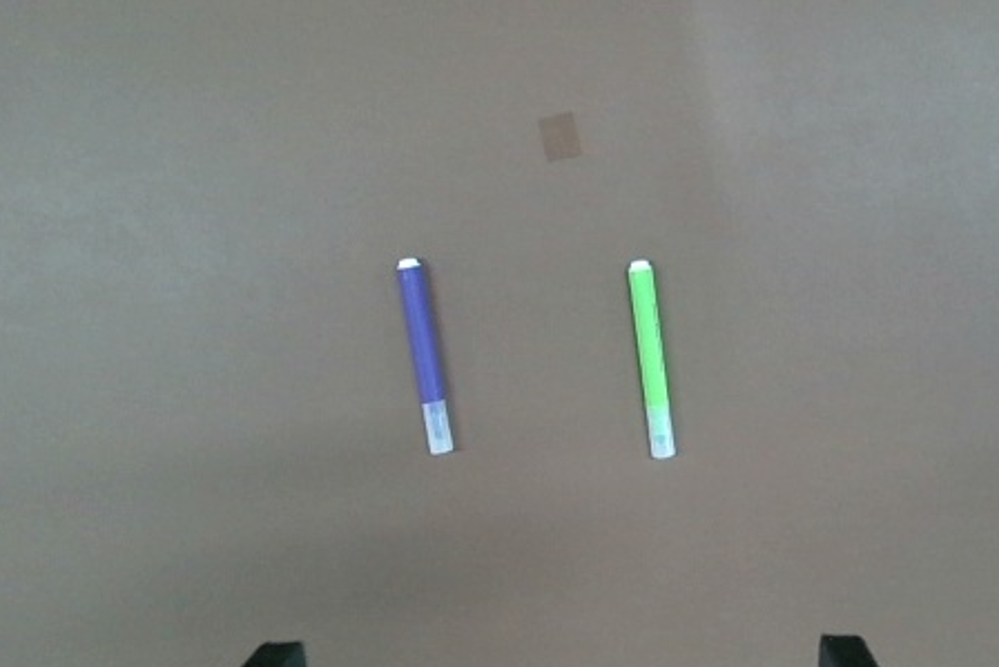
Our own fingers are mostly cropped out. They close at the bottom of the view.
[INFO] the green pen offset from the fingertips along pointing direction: 0.415 meters
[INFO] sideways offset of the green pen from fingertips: right 0.031 meters
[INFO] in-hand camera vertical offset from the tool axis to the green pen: up 0.006 meters
